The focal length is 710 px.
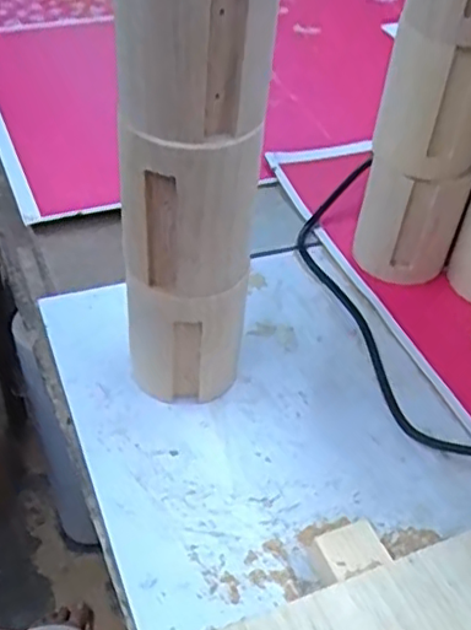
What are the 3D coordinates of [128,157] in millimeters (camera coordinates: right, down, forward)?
(-59, -85, 396)

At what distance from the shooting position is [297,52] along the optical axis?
997mm

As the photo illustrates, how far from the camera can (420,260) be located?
0.603 m

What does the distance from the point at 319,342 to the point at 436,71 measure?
0.208m

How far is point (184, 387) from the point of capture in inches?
19.49

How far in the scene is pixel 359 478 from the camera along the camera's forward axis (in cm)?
46.8

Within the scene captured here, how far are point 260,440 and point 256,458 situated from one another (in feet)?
0.052

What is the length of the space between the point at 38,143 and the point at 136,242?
2.999ft

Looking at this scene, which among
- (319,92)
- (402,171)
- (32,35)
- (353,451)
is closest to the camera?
(353,451)

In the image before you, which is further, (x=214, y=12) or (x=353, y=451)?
(x=353, y=451)

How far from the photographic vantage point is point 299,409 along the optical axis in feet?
1.667

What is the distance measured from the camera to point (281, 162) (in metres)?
0.748

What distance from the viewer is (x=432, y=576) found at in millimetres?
385

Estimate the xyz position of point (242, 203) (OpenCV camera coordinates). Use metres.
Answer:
(0.004, -0.063, 0.412)

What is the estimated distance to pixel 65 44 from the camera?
44.46 inches

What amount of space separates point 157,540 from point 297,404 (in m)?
0.147

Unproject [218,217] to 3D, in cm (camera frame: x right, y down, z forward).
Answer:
(-0.9, -5.4, 40.6)

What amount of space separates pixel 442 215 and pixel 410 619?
1.080 ft

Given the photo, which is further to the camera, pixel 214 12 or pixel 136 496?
pixel 136 496

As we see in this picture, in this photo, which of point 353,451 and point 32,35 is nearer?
point 353,451

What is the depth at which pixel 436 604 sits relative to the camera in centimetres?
37.3

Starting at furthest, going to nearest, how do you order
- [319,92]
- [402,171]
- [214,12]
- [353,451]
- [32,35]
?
[32,35] > [319,92] > [402,171] > [353,451] > [214,12]

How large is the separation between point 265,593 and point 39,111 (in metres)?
1.004
